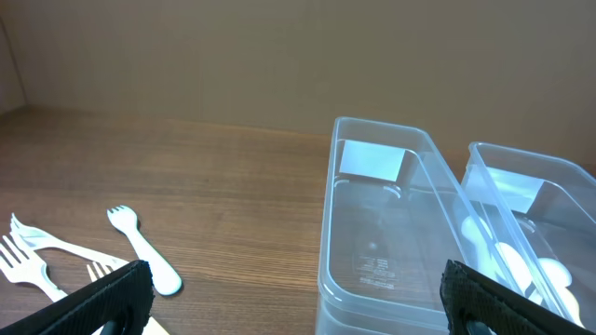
### How should the jaws travel relative to themselves to get to the white handle at [166, 278], in centimeters?
left 12.4, down 14.5, forward 13.6

### Is the separation between the white plastic utensil at [121, 214] and the tool tip below 14cm?
No.

